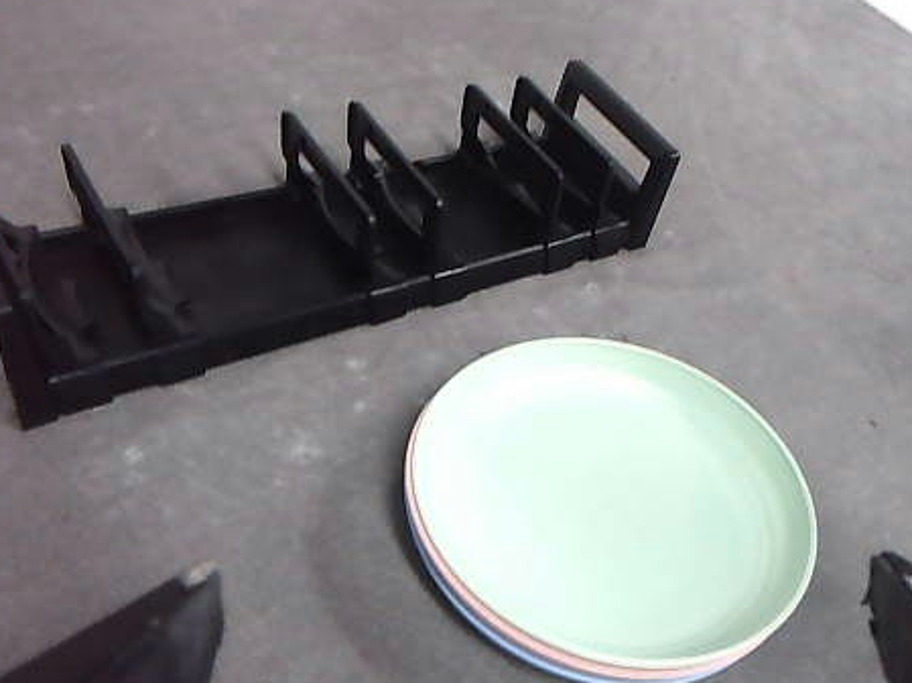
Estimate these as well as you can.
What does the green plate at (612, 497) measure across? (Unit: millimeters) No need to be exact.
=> 203 mm
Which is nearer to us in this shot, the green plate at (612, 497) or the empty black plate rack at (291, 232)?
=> The green plate
